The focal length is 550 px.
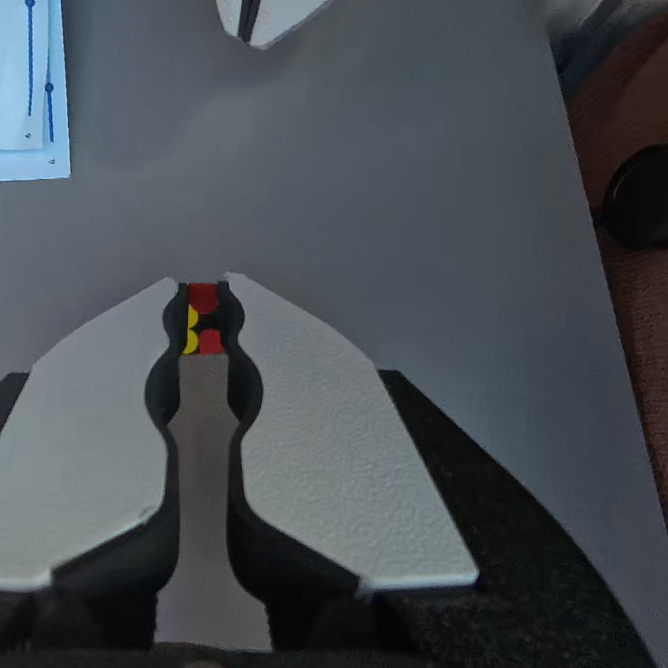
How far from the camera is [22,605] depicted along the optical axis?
0.055m

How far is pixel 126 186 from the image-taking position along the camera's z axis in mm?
181

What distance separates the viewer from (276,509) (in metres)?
0.072

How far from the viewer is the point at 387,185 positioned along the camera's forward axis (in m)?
0.197

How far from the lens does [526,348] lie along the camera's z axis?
0.650 ft

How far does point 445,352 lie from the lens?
0.194 meters

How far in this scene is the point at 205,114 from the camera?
0.619 ft

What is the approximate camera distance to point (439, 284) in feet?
0.643

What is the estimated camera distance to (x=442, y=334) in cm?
19.4
